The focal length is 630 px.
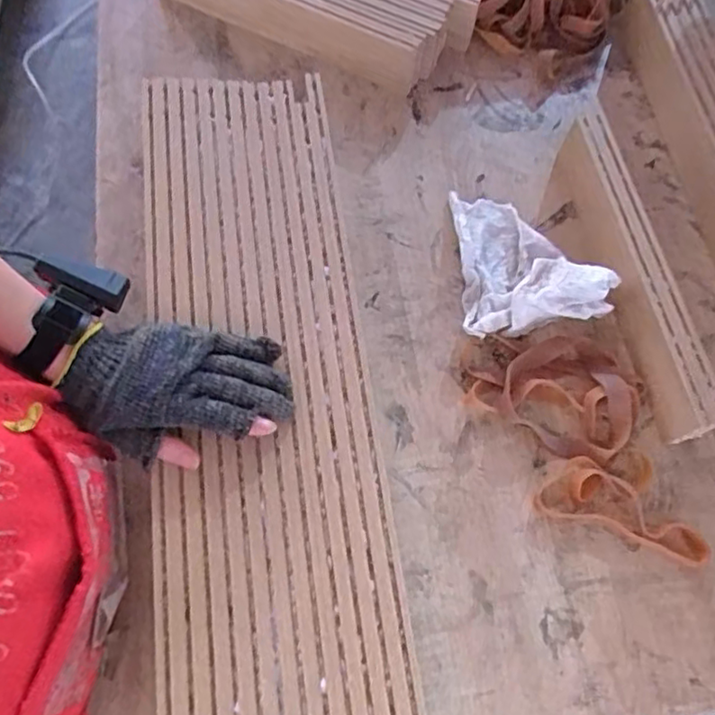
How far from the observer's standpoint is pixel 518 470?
582 mm

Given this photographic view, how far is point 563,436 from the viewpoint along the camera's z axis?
597 millimetres

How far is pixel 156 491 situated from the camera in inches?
19.53

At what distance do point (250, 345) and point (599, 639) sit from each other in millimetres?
387

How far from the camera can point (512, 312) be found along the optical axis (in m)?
0.617

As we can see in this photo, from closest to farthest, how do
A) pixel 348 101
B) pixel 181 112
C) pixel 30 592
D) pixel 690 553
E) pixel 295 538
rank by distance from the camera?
pixel 30 592 → pixel 295 538 → pixel 690 553 → pixel 181 112 → pixel 348 101

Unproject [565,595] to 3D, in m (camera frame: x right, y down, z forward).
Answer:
(0.181, 0.207, 0.546)

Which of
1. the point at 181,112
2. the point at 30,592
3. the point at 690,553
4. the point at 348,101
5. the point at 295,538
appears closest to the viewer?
the point at 30,592

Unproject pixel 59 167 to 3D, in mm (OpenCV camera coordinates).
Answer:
(-778, -496, 1643)

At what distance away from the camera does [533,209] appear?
0.693 meters

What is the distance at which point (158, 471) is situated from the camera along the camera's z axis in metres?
0.497

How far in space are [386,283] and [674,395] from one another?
0.983 ft

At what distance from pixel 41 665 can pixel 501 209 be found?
0.579m

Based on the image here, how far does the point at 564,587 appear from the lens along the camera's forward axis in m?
0.548

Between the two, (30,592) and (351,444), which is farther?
(351,444)

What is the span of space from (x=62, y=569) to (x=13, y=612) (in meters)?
0.038

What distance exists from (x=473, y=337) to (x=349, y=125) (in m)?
0.295

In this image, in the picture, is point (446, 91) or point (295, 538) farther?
point (446, 91)

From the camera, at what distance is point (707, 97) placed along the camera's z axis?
0.700m

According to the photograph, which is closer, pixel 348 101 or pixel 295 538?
pixel 295 538

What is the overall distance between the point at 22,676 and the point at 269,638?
0.544 feet

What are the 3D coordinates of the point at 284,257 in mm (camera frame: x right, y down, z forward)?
(-69, -94, 588)

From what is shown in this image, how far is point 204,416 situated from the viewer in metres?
0.487
